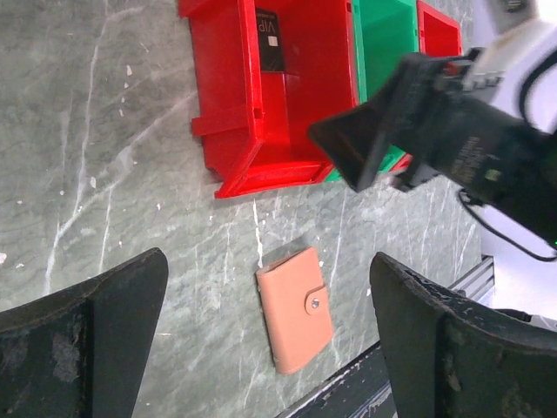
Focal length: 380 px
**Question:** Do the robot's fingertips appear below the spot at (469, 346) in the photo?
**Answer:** No.

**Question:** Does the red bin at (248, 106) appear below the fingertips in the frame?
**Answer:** No.

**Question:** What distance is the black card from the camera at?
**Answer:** The black card appears at a camera distance of 34.6 cm.

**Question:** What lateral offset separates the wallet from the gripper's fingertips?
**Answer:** Laterally, the wallet lies away from the gripper tips by 1.7 cm right.

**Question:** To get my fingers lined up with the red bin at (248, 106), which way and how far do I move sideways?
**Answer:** Relative to the jaws, the side-to-side position of the red bin at (248, 106) is 1.7 cm left.

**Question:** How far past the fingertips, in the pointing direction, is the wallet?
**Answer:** Ignoring sideways offset, the wallet is ahead of the fingertips along the tool axis by 8.3 cm.

